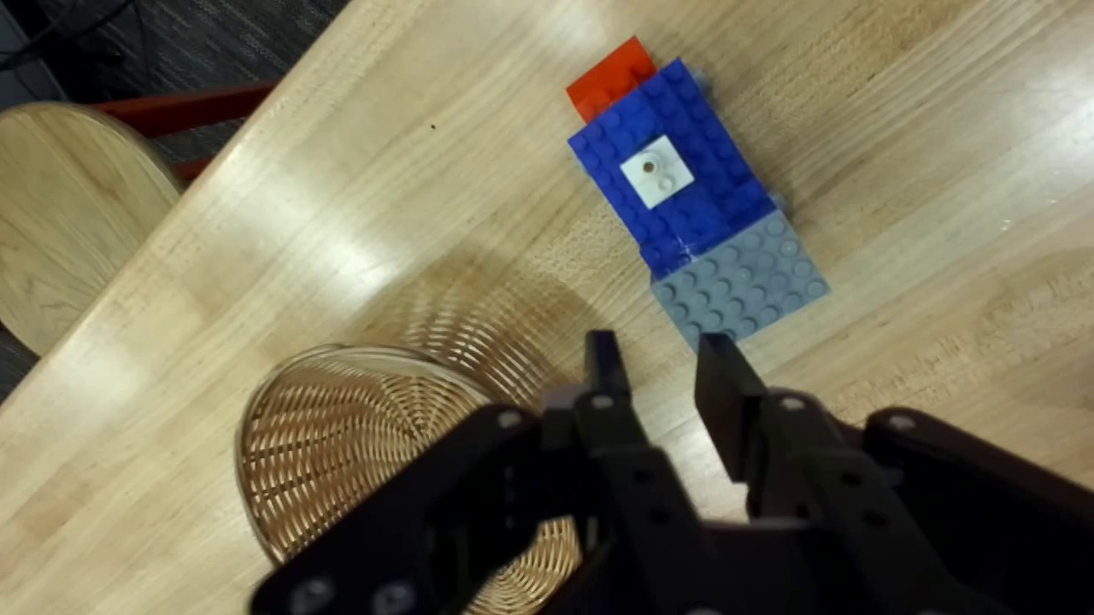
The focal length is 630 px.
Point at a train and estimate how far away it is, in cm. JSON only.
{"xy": [676, 171], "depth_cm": 19.0}
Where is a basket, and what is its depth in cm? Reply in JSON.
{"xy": [342, 428], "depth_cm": 32.1}
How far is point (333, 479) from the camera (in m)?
0.323
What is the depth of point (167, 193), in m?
0.672
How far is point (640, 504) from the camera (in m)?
0.089
